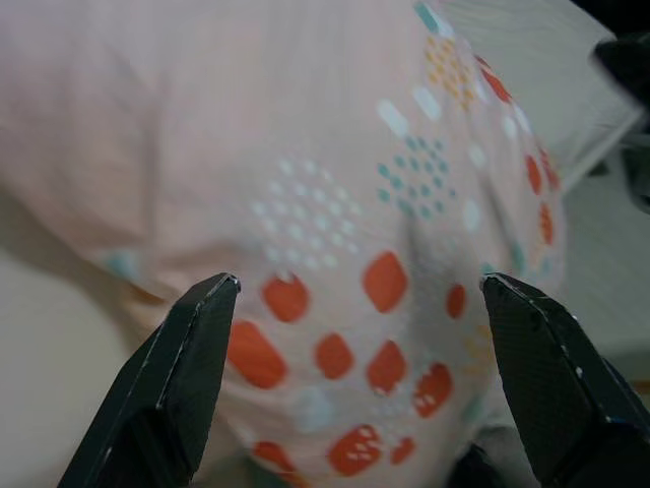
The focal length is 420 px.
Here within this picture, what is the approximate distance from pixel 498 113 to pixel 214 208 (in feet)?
0.769

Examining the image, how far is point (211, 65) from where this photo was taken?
21.0cm

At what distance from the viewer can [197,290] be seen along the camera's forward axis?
9.6 cm

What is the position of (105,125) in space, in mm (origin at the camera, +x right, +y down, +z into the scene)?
(-102, -54, 191)

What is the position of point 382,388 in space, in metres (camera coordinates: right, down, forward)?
(0.031, 0.081, 0.232)

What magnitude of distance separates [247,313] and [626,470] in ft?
0.515

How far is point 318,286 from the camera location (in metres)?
0.209

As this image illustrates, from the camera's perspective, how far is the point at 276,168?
0.210 meters

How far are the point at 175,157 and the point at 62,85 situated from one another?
5.8 centimetres

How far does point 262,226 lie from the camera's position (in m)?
0.201

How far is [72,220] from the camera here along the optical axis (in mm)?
205

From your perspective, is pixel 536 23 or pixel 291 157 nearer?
pixel 291 157

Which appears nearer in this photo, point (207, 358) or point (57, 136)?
point (207, 358)

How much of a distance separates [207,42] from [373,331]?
17.4 centimetres

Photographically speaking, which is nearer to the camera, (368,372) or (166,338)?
(166,338)

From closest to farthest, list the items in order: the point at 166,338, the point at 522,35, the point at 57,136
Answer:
the point at 166,338, the point at 57,136, the point at 522,35

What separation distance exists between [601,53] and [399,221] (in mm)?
119

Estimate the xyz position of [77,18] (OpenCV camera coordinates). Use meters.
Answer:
(-0.116, -0.104, 0.192)

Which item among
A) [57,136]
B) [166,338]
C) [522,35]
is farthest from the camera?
[522,35]

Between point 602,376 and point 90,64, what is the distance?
0.728ft

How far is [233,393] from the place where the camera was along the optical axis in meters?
0.203

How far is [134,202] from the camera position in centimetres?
19.5

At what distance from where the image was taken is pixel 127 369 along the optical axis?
0.237 feet
